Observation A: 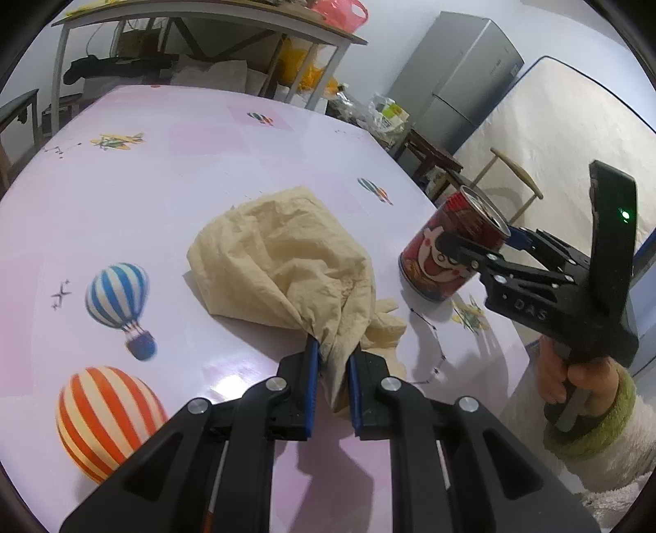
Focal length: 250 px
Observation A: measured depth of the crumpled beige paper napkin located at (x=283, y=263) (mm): 122
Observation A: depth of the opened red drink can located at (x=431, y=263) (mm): 197
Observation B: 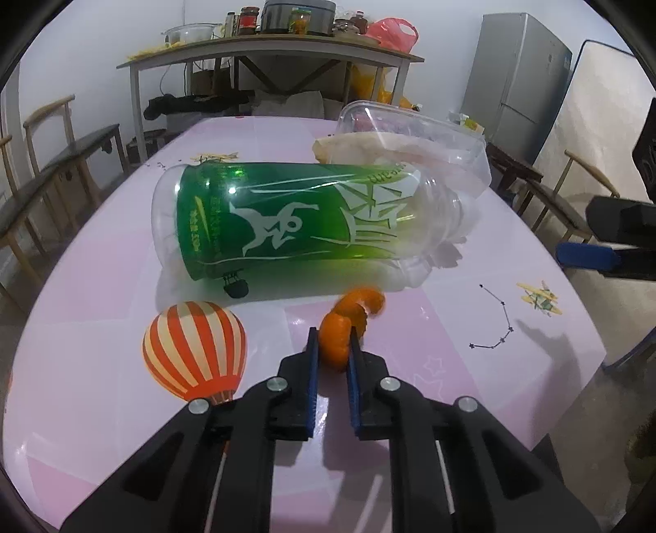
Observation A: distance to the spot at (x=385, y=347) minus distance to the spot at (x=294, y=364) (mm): 37
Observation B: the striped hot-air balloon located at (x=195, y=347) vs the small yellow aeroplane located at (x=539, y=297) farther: small yellow aeroplane
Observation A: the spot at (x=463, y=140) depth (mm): 1599
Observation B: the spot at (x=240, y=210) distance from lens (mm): 110
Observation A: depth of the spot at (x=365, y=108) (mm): 1416
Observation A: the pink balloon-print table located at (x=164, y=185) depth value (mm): 164
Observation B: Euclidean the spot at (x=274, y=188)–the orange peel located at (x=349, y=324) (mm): 71
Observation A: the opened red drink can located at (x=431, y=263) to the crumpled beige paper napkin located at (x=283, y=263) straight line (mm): 131
